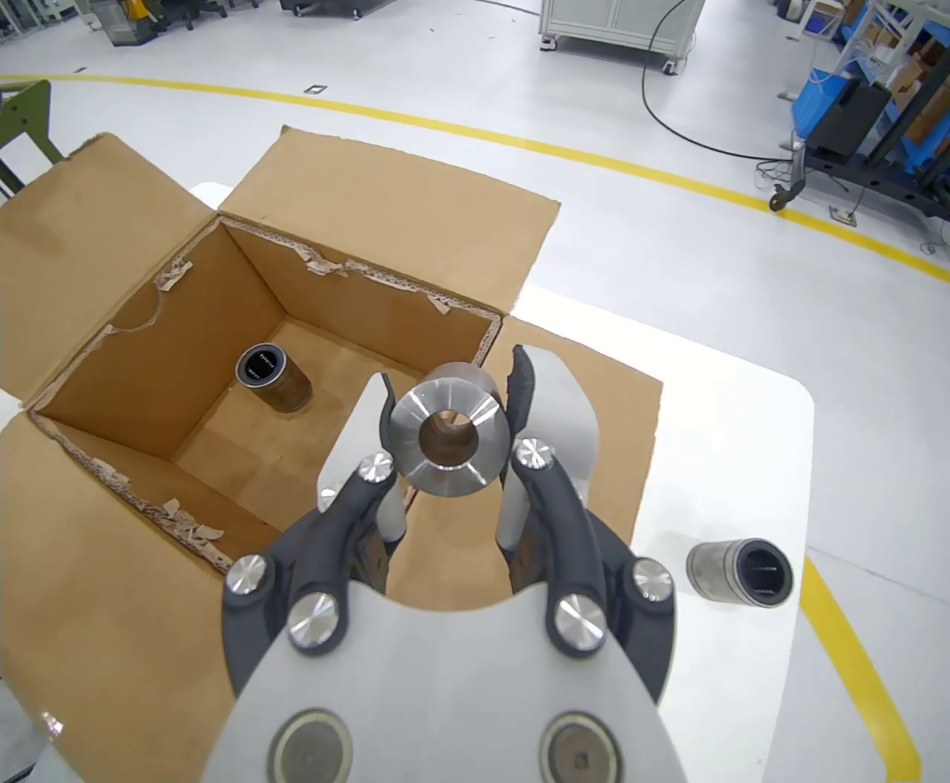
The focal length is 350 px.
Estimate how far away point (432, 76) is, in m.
2.248
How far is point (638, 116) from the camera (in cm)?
186.9
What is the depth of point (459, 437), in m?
0.107
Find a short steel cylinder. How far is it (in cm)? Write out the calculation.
Position in the image: (265, 368)
Edge pixels: (244, 353), (306, 402)
Apparent size = √((306 − 244)² + (402 − 353)²) = 79 px
Real size ≈ 8.1 cm
Distance = focal length × real size / apparent size = 350 × 8.1 / 79 = 35.9 cm
